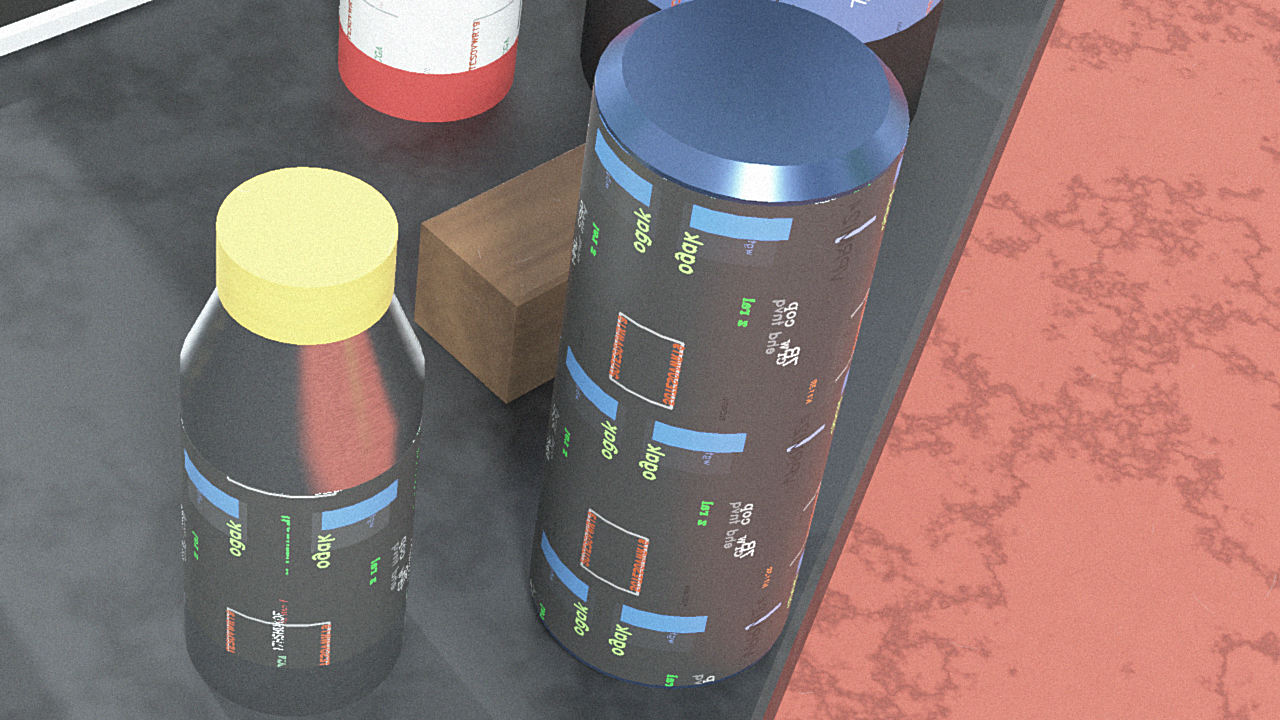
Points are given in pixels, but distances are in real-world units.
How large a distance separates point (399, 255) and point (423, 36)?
5.5 cm

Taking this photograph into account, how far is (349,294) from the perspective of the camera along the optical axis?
1.323ft

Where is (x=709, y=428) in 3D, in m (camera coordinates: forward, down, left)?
(0.427, 0.012, -0.012)

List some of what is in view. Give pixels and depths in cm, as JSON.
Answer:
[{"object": "bottle", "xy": [299, 448], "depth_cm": 41.7}]

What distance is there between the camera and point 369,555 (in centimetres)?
44.3

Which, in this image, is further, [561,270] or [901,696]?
[901,696]

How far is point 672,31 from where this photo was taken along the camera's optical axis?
413 millimetres

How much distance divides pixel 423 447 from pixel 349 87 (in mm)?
121

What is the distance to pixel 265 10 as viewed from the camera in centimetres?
62.3

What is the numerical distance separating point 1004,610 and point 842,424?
102.0 cm

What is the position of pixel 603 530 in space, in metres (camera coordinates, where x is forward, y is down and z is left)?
(0.453, 0.031, 0.007)

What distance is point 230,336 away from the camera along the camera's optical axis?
16.28 inches

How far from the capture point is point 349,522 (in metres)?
0.43

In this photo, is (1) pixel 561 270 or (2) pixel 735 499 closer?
(2) pixel 735 499

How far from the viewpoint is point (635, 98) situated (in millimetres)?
399

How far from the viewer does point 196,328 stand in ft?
1.40

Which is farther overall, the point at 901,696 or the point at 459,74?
the point at 901,696

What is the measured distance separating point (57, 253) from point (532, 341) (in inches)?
4.44
